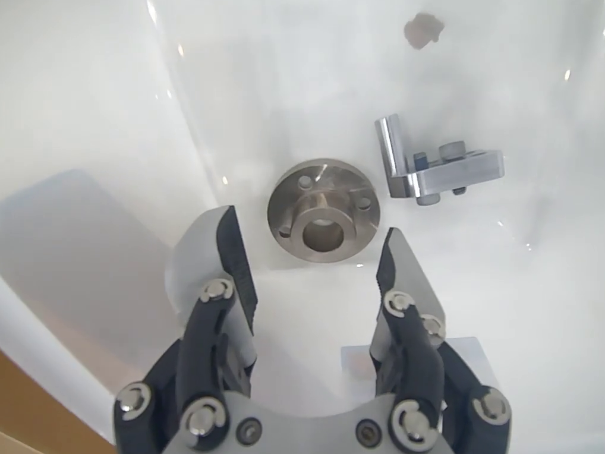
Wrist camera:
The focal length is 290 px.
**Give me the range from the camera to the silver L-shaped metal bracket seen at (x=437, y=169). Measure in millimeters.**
The depth is 111 mm.

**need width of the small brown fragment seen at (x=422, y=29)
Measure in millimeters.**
Maybe 12 mm.

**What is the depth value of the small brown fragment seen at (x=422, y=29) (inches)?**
Its depth is about 3.9 in.

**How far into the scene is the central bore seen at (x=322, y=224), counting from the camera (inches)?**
5.3 in, roughly.

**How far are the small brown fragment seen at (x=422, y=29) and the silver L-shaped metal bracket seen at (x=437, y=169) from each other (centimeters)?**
It's about 5.1 cm.

